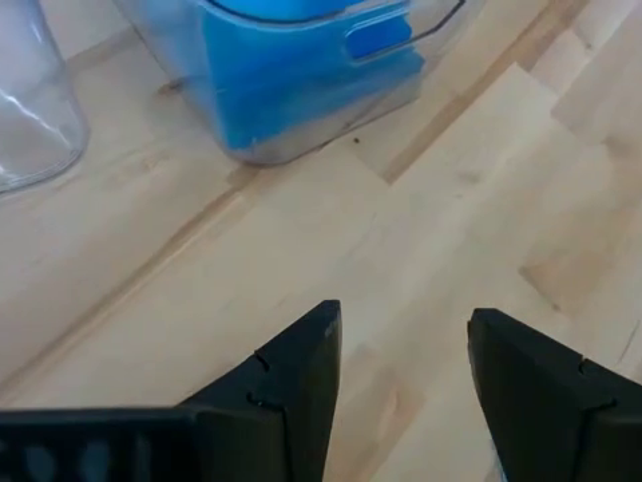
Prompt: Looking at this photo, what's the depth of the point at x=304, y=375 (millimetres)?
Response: 68

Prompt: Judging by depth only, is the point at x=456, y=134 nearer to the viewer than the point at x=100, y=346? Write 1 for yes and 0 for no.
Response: 0

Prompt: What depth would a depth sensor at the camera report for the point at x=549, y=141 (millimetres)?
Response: 291

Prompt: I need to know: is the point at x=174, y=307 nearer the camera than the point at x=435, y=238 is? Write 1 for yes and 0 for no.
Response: 1

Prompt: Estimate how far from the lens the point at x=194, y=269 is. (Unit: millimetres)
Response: 221

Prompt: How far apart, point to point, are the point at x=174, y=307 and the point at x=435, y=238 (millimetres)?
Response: 144

